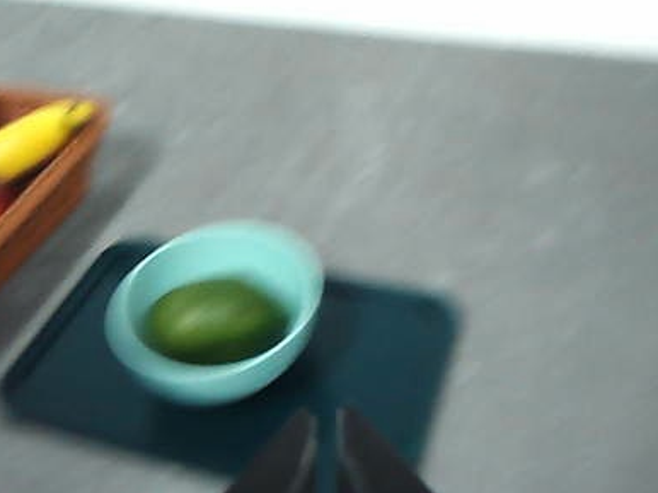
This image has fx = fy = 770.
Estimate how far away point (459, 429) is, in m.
0.446
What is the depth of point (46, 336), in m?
0.515
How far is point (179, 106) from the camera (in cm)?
72.8
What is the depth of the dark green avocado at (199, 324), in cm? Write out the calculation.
Real span ≈ 9.0 cm
Edges: (142, 336), (286, 307)
Apparent span = √((286 − 142)² + (336 − 307)²) = 147 px
Depth = focal length × real span ÷ apparent span = 770 × 9.0 ÷ 147 = 47.1 cm
